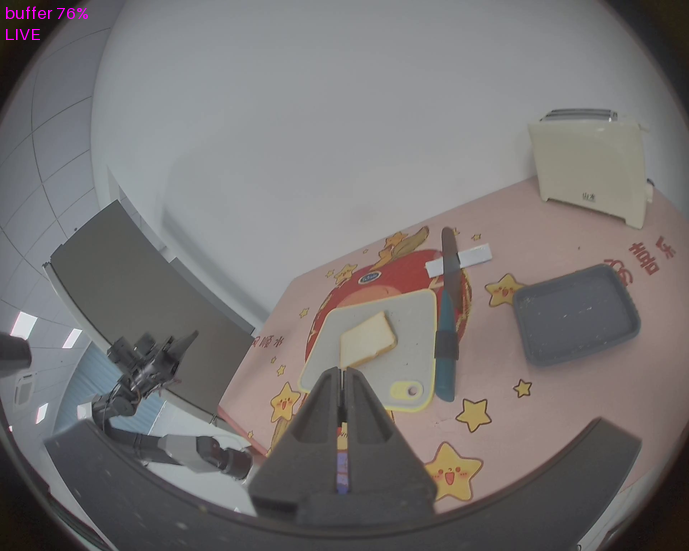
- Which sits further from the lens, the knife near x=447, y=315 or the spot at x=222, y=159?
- The spot at x=222, y=159
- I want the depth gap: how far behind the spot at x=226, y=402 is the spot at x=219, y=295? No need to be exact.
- 33 inches
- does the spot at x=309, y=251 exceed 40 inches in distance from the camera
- No
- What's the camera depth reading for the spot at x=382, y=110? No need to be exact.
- 13 inches
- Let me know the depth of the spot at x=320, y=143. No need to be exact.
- 17 inches
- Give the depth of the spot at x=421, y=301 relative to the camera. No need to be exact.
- 12 inches
